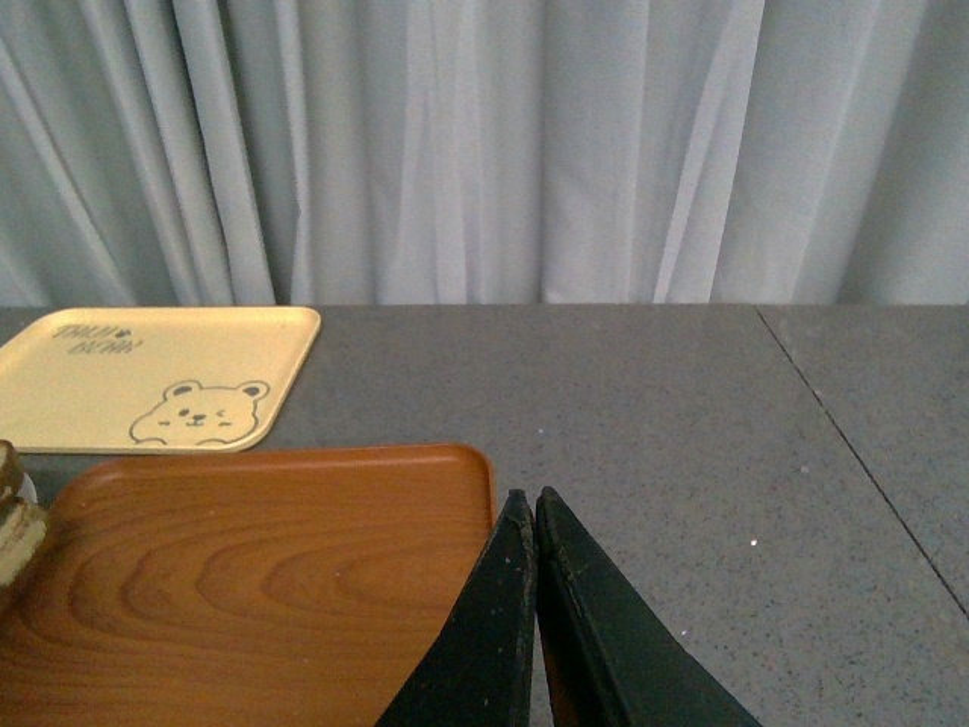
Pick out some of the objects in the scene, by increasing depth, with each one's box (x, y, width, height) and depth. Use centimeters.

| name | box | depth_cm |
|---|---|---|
| sandwich | [0, 441, 48, 171] | 35.1 |
| brown wooden tray | [0, 445, 495, 280] | 37.0 |
| yellow cutting board | [0, 307, 321, 146] | 56.5 |
| white curtain | [0, 0, 969, 306] | 58.8 |

